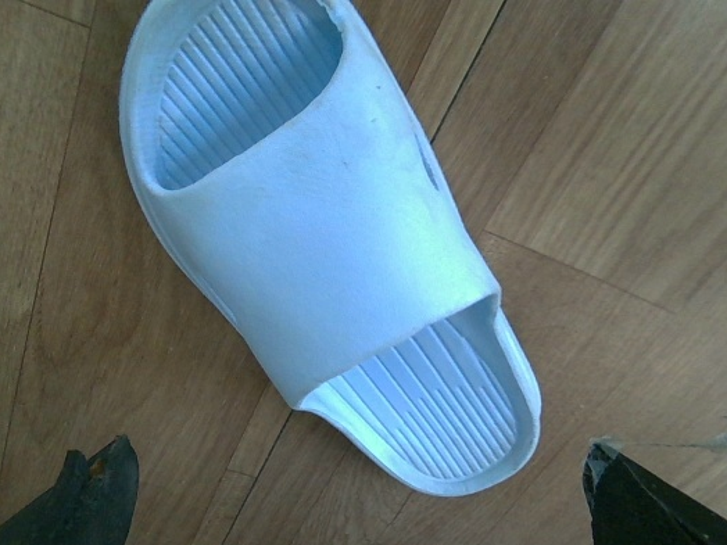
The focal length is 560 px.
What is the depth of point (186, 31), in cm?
16.9
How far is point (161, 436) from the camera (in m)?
0.27
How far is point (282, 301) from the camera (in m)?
0.18
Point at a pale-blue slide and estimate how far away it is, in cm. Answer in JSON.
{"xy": [322, 236], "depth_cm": 16.5}
